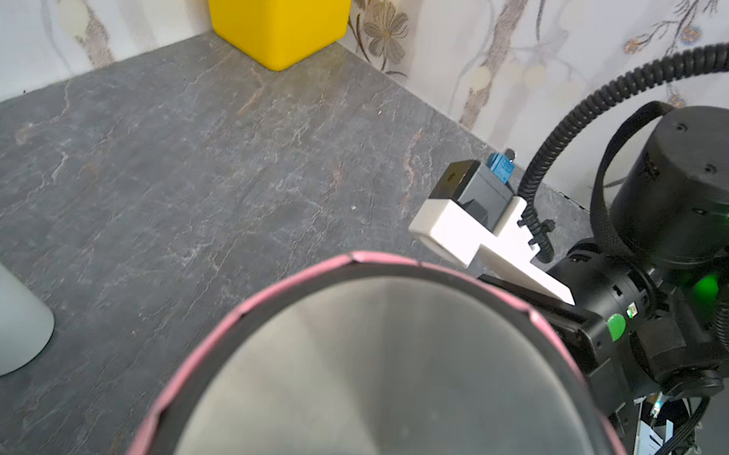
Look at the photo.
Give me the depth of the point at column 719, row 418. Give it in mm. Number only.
410
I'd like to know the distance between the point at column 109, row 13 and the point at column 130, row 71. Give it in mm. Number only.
78
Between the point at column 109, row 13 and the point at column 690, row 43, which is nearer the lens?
point at column 690, row 43
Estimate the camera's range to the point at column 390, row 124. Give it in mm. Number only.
596
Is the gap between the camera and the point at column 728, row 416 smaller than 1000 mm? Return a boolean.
true
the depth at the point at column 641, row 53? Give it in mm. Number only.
487
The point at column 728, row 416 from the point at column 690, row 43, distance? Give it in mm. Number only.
453
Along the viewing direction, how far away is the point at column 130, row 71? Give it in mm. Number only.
531
